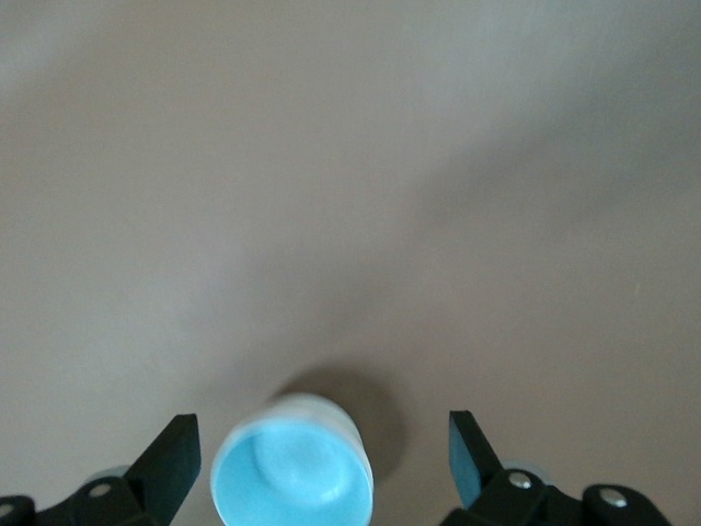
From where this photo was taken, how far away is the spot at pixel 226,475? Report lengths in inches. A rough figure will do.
Close to 12 in.
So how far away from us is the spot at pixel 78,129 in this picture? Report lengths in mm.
Maybe 326 mm.
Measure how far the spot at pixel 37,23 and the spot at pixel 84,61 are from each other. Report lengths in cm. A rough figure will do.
Close to 4 cm.
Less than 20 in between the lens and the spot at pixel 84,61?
yep
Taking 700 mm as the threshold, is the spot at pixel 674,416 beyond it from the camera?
nope
